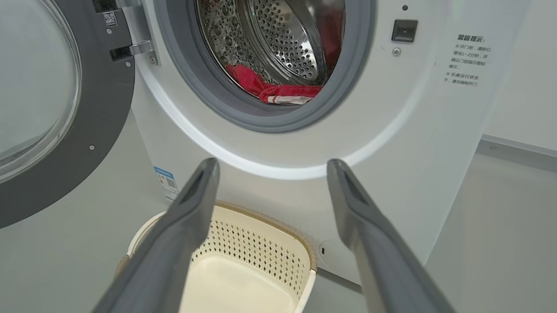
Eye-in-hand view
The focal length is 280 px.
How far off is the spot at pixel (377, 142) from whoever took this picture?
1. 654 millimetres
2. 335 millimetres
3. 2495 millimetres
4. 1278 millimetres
2. 335 millimetres
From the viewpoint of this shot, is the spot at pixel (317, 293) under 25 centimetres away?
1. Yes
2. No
2. No
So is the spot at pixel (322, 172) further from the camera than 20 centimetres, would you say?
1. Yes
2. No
1. Yes
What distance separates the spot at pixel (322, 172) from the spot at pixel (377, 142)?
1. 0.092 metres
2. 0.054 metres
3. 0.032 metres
1. 0.092 metres
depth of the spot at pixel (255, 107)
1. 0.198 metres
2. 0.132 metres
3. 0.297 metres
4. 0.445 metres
4. 0.445 metres
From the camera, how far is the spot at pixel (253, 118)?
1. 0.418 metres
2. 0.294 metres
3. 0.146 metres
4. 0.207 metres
1. 0.418 metres
